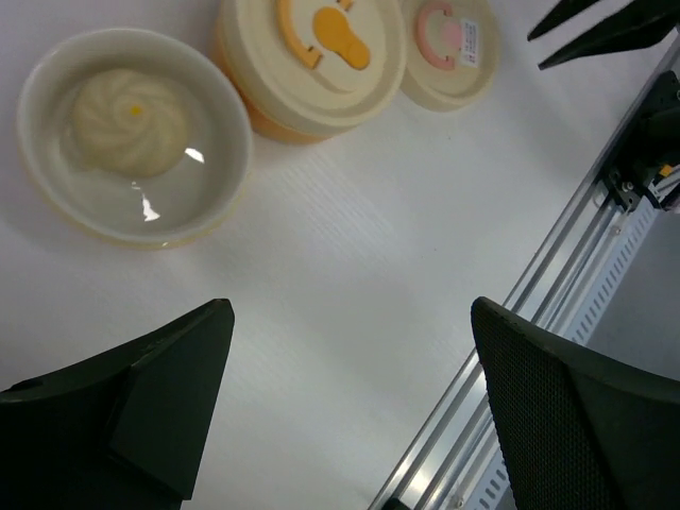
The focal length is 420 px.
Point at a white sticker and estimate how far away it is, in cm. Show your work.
Location: (471, 48)
Edge pixels: (470, 20), (470, 66)
Size in the image = 66 - 20 = 46 px
True size ≈ 4.0 cm
Distance from the camera = focal length * true size / size in the image = 420 * 4.0 / 46 = 36.5 cm
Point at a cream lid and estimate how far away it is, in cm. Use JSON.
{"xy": [320, 64], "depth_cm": 24.4}
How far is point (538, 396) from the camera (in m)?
0.095
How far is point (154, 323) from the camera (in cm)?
26.4
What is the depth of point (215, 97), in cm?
23.6
